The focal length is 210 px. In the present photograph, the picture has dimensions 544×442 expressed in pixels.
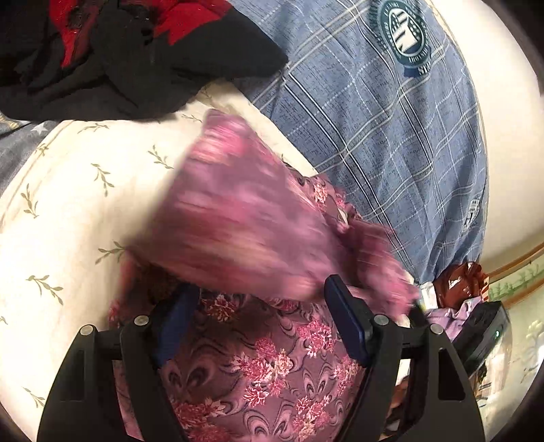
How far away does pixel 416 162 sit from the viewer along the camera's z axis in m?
0.305

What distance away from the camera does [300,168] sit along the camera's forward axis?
30.4 cm

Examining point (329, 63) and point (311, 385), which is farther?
point (329, 63)

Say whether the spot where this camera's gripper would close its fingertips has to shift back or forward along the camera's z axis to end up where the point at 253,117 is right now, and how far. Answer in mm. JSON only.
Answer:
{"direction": "forward", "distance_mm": 118}

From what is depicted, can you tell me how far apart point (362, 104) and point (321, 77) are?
0.076m

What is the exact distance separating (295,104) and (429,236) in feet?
1.628

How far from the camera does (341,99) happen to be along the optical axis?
23.8cm

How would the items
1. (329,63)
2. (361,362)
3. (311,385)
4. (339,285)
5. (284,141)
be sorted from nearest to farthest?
1. (361,362)
2. (339,285)
3. (311,385)
4. (329,63)
5. (284,141)

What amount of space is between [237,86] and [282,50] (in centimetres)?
7.6

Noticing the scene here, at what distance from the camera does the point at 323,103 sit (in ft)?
0.797

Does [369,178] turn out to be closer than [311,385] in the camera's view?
No

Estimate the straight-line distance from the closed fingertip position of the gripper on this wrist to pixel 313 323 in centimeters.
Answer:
8.2

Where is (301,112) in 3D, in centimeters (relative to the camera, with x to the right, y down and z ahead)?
(5.1, -14.9, 25.3)

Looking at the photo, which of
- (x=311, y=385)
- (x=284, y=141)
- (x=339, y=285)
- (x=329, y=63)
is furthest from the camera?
(x=284, y=141)

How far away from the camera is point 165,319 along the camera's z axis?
0.071 meters

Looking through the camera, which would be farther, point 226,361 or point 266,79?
point 266,79

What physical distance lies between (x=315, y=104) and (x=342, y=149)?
0.086m

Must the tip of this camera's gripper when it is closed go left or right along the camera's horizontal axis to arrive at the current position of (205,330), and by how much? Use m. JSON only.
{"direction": "left", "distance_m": 0.034}

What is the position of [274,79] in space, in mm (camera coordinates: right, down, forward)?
(13, -180, 218)

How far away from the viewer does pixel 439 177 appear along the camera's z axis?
0.326 metres

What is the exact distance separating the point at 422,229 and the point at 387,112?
1.068 ft

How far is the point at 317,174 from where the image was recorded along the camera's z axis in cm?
31.6

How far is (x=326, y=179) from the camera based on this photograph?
1.058ft

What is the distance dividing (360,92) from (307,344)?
0.315 metres

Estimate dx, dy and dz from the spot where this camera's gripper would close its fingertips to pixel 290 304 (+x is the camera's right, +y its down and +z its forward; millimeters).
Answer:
(22, 32, 28)

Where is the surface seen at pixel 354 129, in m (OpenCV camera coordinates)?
(0.135, -0.139, 0.269)

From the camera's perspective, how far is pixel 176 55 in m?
0.127
